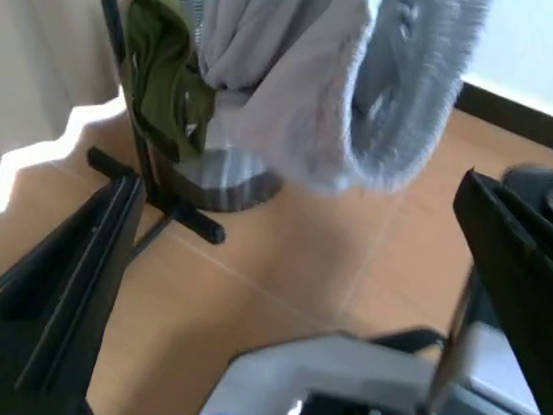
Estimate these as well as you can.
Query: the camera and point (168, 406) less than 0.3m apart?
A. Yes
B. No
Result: B.
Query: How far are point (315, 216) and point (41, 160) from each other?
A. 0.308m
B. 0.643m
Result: B.
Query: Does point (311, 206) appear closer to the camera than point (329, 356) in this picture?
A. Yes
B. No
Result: B.
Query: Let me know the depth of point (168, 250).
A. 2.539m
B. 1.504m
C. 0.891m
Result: C.
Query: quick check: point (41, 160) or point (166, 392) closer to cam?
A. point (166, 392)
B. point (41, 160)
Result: A.
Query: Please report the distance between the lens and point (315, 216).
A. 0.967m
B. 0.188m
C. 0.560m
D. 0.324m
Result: A.
